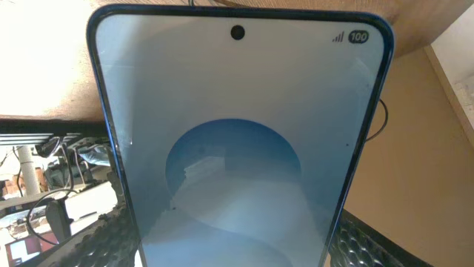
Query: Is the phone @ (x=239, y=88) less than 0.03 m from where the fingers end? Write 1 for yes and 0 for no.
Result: 0
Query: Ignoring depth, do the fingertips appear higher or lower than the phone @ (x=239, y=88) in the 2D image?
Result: lower
